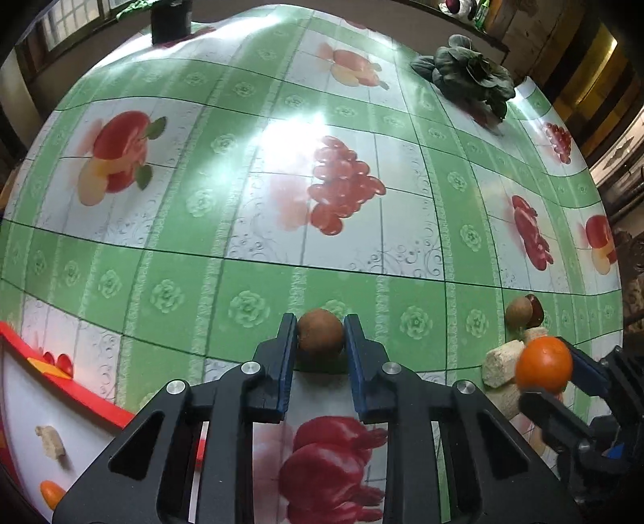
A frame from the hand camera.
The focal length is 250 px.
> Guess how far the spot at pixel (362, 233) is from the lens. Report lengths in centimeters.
Approximately 15.9 cm.
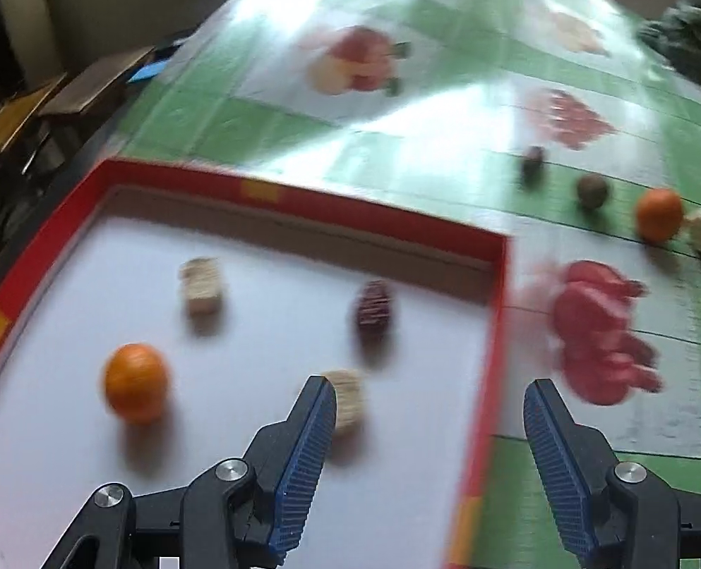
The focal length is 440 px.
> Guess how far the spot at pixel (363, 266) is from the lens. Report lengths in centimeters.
Approximately 22.6 cm.
